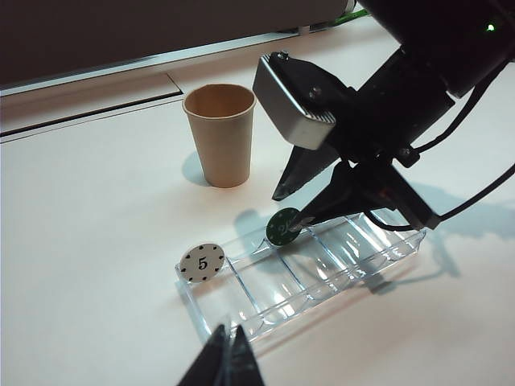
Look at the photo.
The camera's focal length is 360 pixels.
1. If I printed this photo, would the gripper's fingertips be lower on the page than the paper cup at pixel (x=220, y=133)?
Yes.
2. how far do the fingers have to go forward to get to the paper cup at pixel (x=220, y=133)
26.9 cm forward.
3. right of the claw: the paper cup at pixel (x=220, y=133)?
No.
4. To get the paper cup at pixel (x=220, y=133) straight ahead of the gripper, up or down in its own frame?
Down.
